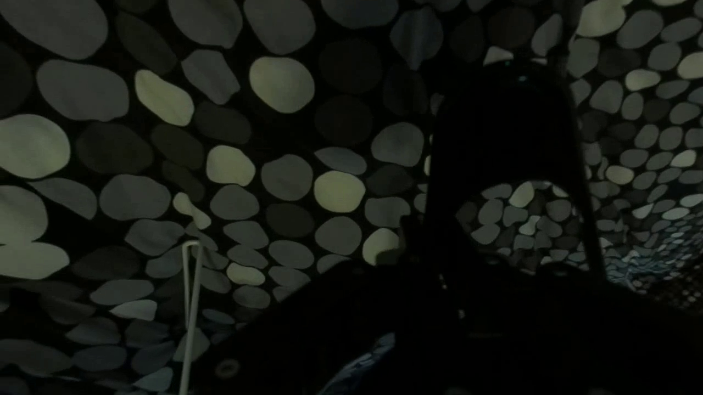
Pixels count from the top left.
Which is farther away in this picture, the surface at (112,360) or the surface at (194,223)?
A. the surface at (194,223) B. the surface at (112,360)
=> B
Where along the depth axis is the surface at (322,107), counting from the camera?
A. 72.2 cm B. 18.1 cm C. 28.7 cm D. 45.5 cm
=> C
Identify the one closer to the camera: the surface at (247,308) or the surface at (646,192).
A. the surface at (646,192) B. the surface at (247,308)
=> A
In the actual world, the surface at (247,308) is how far from the surface at (646,192)?
A. 44.2 cm B. 80.7 cm C. 147.4 cm
=> A
Roughly how much farther back than the surface at (112,133) is the surface at (101,342)?
A. 35.7 cm B. 17.1 cm
=> B
How far does the surface at (101,342) sit from the surface at (112,360)?
A. 1.7 cm B. 2.7 cm C. 4.1 cm D. 1.1 cm
=> C
